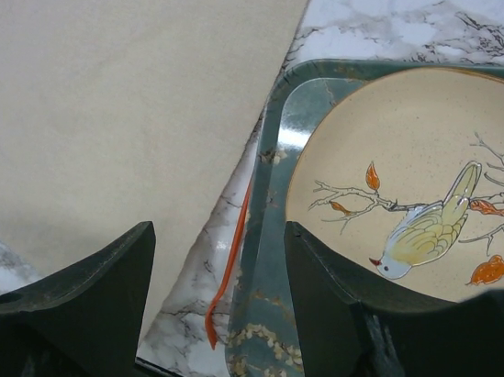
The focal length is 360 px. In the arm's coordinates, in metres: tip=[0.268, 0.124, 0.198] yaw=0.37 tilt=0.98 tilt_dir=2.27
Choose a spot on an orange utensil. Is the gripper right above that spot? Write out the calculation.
Orange utensil: pixel (229, 262)
Where the gripper would land: (309, 211)
Error right in the image: about -0.082 m
Error up in the image: about -0.051 m
Image right, in the arm's axes = (cos(yaw), sin(yaw)) = (cos(0.37), sin(0.37)) = (0.932, 0.362)
Image up, in the arm's axes = (-sin(yaw), cos(yaw)) = (-0.362, 0.932)
Move = error right * image right + error up * image up = -0.082 * (0.932, 0.362) + (-0.051) * (-0.362, 0.932) = (-0.058, -0.077) m
Goal = tip + move = (0.268, 0.124) + (-0.058, -0.077) = (0.210, 0.047) m
Length of the move = sqrt((-0.058)^2 + (-0.077)^2) = 0.096 m
Lined up (within 0.02 m)? 0.096 >= 0.02, so no
